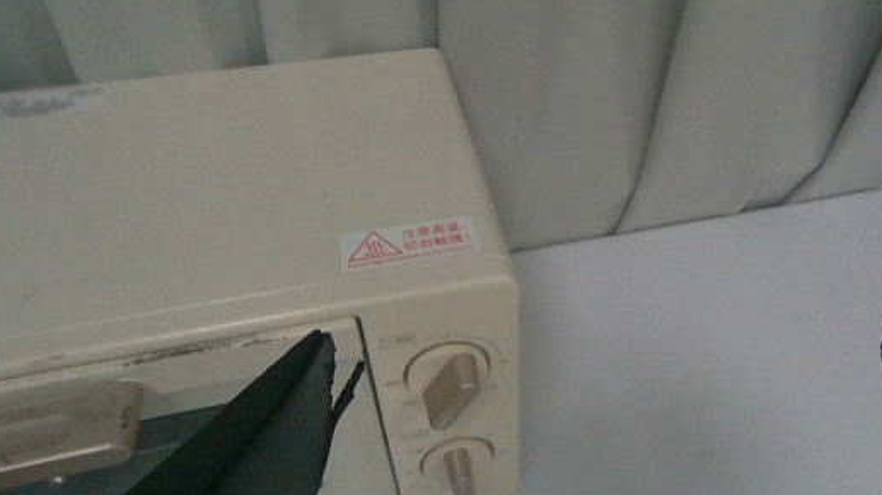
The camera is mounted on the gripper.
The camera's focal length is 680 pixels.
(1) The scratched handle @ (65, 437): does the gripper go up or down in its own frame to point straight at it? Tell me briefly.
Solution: It's down in the gripper's frame.
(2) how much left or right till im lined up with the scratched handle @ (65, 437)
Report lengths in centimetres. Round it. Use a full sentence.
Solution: Taken left-right from the claw, the scratched handle @ (65, 437) is located 17 cm left.
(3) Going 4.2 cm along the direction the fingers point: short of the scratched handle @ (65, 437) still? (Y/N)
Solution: Y
